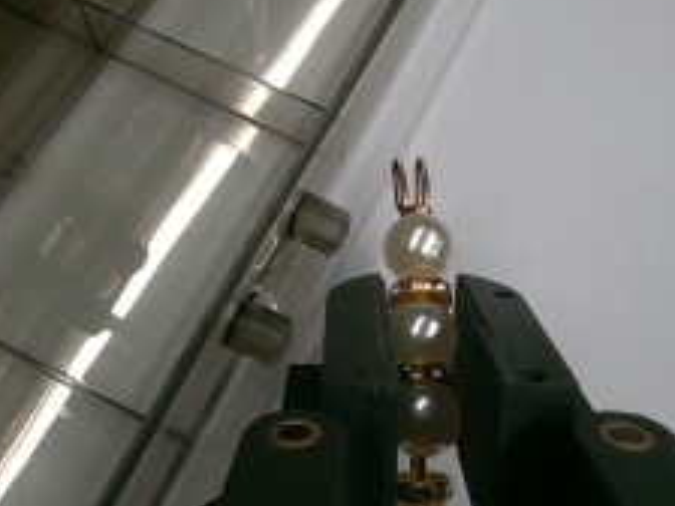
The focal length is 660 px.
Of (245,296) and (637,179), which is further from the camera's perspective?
(637,179)

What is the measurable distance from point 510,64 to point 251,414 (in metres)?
0.11

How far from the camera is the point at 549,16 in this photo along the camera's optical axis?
0.578 ft

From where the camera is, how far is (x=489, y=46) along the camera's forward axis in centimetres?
17.2

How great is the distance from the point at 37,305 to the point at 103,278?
15 mm

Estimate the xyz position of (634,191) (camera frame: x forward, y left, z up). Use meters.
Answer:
(0.157, -0.072, 0.015)

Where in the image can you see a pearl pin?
(417, 381)

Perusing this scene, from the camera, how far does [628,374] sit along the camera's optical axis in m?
0.14

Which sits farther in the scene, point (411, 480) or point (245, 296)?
point (245, 296)

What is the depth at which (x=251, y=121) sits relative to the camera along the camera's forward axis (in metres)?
0.16

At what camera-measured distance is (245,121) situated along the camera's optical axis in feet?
0.53

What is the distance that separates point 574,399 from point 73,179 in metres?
0.13

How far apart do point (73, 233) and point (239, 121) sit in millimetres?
47

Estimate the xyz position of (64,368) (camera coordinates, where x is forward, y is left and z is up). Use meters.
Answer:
(0.140, 0.058, -0.025)

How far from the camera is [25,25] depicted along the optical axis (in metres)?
0.15

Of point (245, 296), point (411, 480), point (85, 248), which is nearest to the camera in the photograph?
point (411, 480)

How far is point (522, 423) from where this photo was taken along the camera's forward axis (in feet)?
0.23

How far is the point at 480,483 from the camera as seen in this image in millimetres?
79
